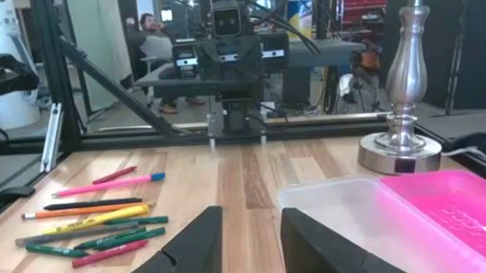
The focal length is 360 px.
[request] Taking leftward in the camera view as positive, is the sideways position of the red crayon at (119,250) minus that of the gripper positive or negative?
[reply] Positive.
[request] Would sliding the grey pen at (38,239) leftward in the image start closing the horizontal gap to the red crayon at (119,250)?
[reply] No.
